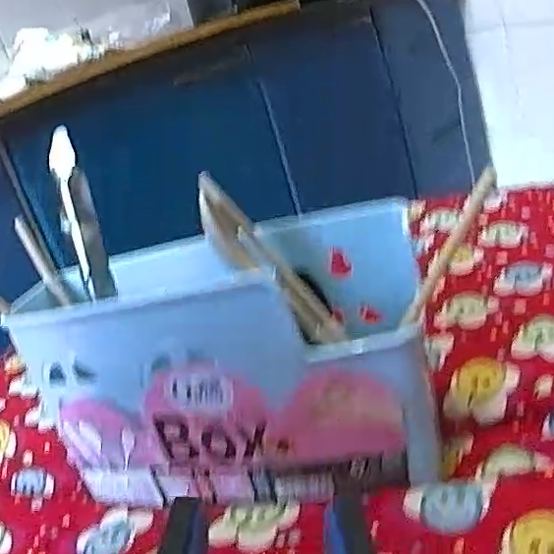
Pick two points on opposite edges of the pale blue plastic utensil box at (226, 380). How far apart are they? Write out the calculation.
True size ≈ 12.7 cm
Opposite edges: (200, 238), (249, 501)
Size in pixels = sqrt((249 - 200)^2 + (501 - 238)^2) = 268 px
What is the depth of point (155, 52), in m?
0.810
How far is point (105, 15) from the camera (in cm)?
124.2
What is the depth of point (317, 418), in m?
0.248
